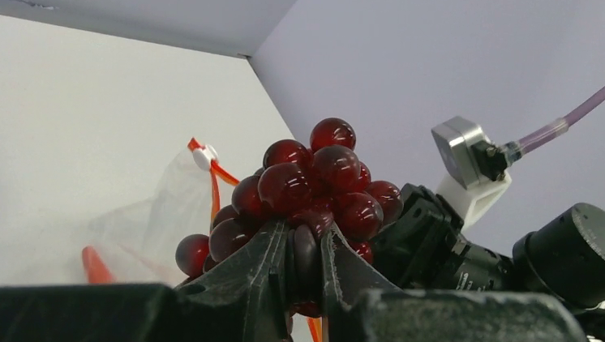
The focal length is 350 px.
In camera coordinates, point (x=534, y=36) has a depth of 0.607 m.
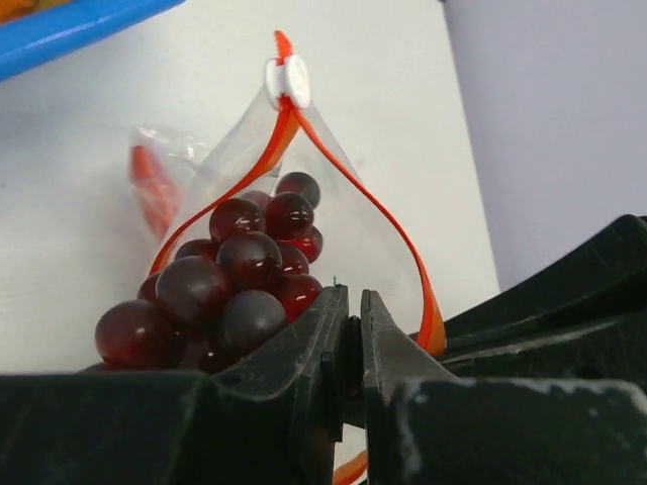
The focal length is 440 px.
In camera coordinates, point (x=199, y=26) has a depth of 0.420 m.
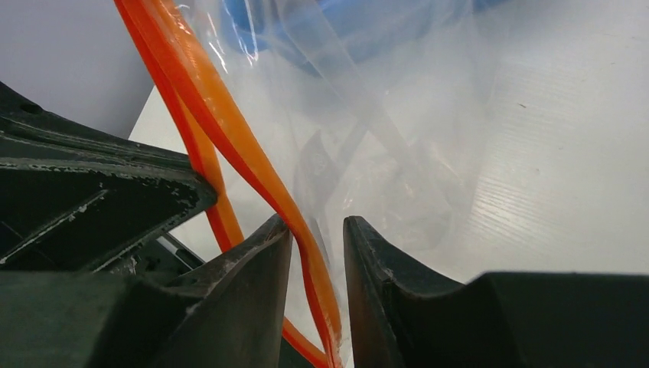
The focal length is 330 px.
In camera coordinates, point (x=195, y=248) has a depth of 0.430 m.
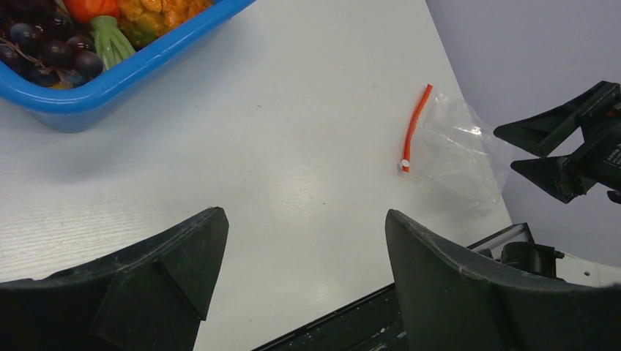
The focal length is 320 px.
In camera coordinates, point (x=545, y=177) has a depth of 0.423 m.
